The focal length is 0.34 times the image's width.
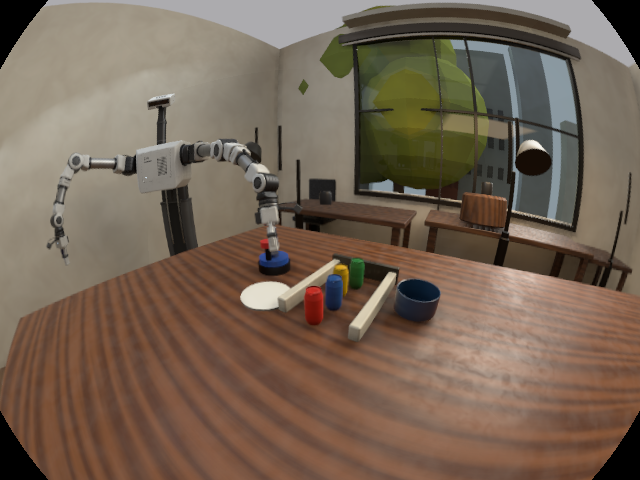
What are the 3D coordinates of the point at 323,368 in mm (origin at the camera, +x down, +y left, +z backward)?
(225, -6, -337)

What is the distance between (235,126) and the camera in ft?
7.111

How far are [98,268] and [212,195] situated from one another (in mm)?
1414

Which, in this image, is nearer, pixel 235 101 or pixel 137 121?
pixel 137 121

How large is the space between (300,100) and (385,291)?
8.980 feet

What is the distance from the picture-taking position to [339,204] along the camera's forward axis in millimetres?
2158

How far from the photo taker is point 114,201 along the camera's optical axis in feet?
4.084

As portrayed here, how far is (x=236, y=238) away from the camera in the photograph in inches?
41.05

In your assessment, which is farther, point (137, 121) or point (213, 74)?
point (213, 74)

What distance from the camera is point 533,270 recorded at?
146.6cm

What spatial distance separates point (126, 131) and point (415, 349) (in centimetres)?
231.7

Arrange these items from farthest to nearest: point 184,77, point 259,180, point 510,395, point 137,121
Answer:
point 184,77 → point 137,121 → point 259,180 → point 510,395

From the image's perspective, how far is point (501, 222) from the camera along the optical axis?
3.854 feet

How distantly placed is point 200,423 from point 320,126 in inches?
107.47

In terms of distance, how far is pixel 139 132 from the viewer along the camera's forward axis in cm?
128.8

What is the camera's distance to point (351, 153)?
7.500 feet

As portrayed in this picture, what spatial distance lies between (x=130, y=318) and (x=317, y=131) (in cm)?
258.0

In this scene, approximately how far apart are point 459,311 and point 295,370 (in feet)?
1.390

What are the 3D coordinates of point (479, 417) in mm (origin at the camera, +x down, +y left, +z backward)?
(273, -246, -191)

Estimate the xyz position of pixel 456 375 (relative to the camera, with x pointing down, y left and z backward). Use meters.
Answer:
(0.242, -0.244, -0.284)

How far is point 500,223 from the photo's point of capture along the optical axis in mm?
1176

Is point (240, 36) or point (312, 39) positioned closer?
point (240, 36)

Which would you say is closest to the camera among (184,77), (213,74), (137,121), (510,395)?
(510,395)
